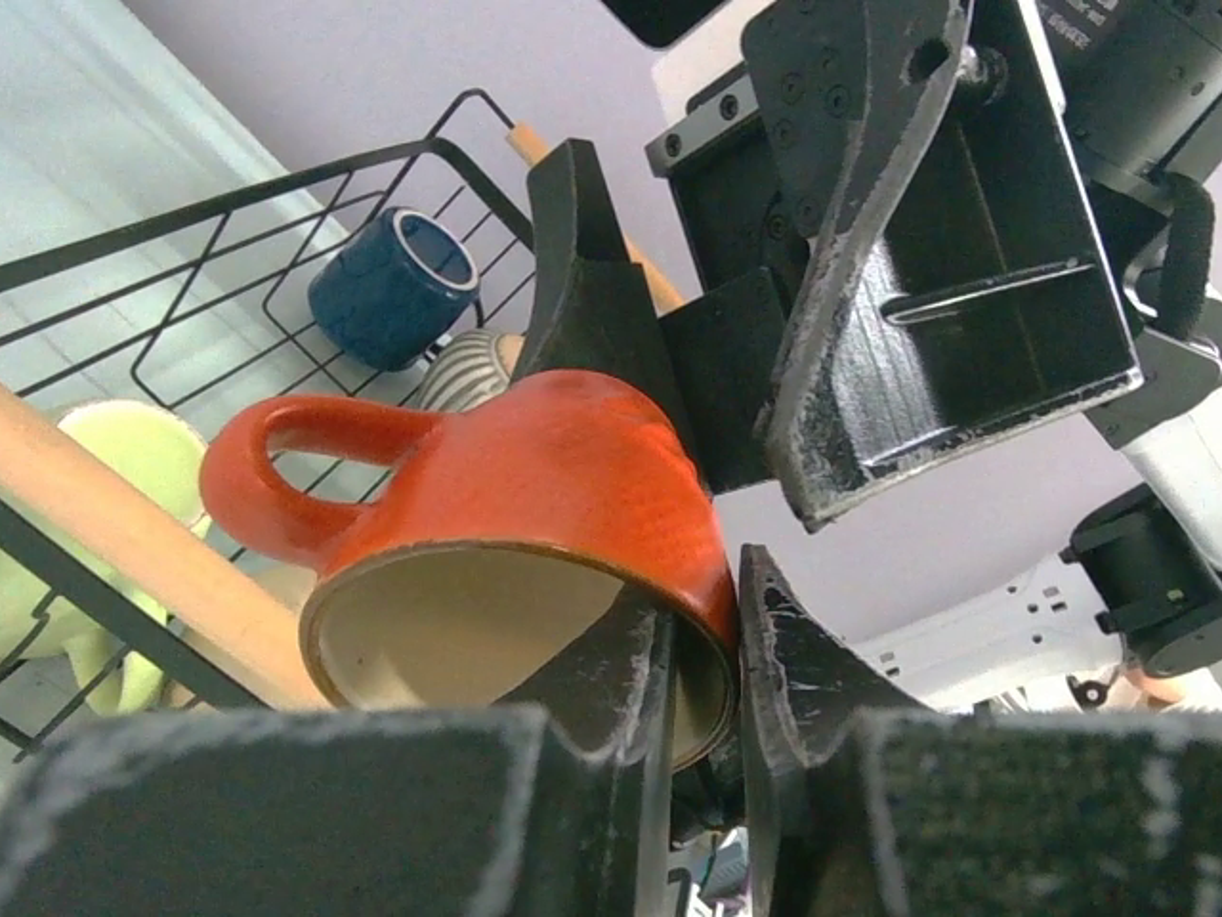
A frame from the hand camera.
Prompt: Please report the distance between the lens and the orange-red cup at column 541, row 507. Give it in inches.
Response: approximately 4.2 in

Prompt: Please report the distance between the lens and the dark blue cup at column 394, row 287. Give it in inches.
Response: approximately 21.6 in

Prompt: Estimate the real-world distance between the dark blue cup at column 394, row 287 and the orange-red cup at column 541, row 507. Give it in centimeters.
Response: approximately 50.0 cm

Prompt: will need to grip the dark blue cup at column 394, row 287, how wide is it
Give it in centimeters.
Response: approximately 11.2 cm

